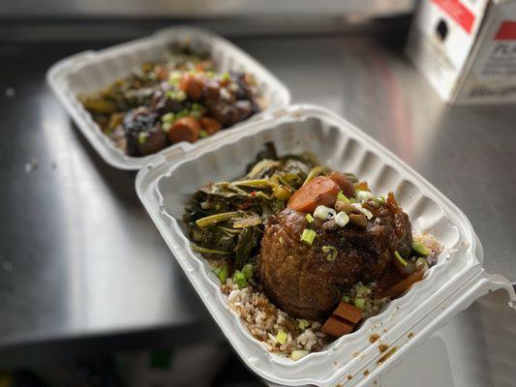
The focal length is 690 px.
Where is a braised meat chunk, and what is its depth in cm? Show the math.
Location: (325, 258)
Opposite edges: (261, 280), (410, 229)
Span in pixels = sqrt((410 - 261)^2 + (280 - 229)^2) = 157 px
True span ≈ 10.6 cm
Distance from the camera = focal length * true span / span in pixels = 690 * 10.6 / 157 = 46.6 cm
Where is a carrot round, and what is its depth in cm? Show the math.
Location: (315, 194)
Opposite edges: (288, 206), (337, 185)
Span in pixels = sqrt((337 - 288)^2 + (206 - 185)^2) = 53 px
True span ≈ 3.7 cm
Distance from the camera = focal length * true span / span in pixels = 690 * 3.7 / 53 = 48.2 cm
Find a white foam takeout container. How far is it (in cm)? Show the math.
Location: (134, 56)
Opposite edges: (56, 93), (267, 70)
Span in pixels = sqrt((267 - 56)^2 + (93 - 70)^2) = 212 px
True span ≈ 21.5 cm
Distance from the camera = focal length * true span / span in pixels = 690 * 21.5 / 212 = 70.0 cm
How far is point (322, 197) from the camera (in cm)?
47.4
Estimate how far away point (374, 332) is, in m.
0.443
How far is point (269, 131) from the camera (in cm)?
58.9
